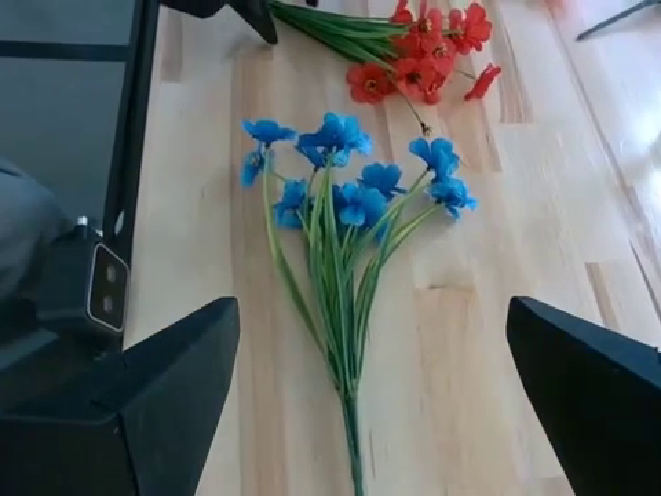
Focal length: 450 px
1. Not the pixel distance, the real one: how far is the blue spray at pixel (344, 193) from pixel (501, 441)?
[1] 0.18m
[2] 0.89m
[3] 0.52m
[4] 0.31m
[1]
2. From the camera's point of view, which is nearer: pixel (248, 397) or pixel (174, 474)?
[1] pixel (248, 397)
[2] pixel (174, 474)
[2]
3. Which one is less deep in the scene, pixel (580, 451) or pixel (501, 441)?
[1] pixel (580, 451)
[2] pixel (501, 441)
[1]
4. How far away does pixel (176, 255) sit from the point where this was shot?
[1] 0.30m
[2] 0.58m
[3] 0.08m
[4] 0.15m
[1]
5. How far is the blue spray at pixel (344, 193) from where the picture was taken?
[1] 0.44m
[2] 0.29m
[2]
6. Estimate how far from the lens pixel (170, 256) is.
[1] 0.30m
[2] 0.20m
[1]
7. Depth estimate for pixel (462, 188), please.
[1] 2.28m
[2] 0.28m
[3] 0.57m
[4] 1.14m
[2]
